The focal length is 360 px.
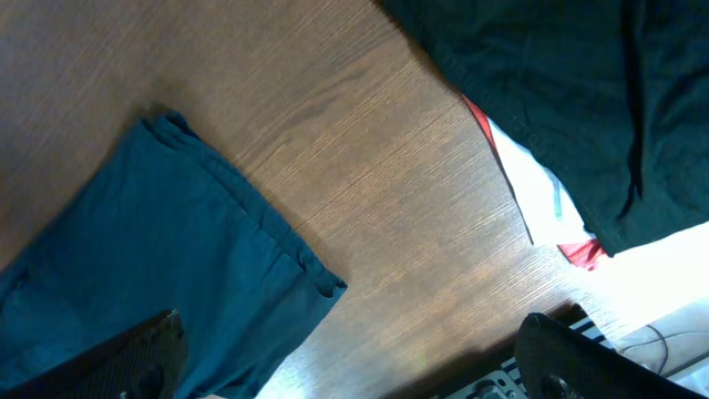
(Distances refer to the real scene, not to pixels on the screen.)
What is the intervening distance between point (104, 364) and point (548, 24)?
34.5 centimetres

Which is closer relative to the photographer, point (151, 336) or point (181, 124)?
point (151, 336)

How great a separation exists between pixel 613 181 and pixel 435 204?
151 mm

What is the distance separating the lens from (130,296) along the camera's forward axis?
437 millimetres

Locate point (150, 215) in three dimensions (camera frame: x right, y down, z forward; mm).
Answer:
(-226, 20, 402)

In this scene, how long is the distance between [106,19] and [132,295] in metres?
0.308

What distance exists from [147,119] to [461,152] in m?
0.319

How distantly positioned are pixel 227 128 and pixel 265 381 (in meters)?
0.313

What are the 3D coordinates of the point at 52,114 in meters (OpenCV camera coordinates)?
(-0.321, -0.090, 0.383)

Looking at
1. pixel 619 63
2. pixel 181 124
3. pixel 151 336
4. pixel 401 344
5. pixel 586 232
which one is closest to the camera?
pixel 151 336

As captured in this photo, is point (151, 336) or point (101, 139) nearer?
point (151, 336)

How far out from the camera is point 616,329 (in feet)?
1.230

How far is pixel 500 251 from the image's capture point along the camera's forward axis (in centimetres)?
36.5

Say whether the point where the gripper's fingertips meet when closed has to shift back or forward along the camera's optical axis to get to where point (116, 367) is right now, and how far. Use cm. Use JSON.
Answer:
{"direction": "back", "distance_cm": 2.8}

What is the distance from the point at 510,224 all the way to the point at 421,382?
218mm

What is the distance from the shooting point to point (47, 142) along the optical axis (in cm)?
39.3

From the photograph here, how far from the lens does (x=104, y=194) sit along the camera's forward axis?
40.1 cm

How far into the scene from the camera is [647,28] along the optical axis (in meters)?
0.276

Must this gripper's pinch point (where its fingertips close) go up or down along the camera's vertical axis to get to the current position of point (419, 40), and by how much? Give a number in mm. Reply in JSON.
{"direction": "up", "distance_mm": 167}

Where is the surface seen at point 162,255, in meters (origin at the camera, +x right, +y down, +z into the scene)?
(-0.219, 0.066, 0.414)

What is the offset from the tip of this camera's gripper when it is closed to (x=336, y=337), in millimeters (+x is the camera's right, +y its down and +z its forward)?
(-17, 128, 325)

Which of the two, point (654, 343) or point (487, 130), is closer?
point (487, 130)

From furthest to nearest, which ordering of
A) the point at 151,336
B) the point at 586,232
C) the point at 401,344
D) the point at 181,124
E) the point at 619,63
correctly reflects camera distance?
the point at 401,344 → the point at 181,124 → the point at 586,232 → the point at 619,63 → the point at 151,336

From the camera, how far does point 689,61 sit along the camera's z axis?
10.98 inches

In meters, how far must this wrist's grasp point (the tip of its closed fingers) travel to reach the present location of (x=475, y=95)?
0.262

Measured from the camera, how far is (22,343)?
0.464 metres

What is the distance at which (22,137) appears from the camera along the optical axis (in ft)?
1.296
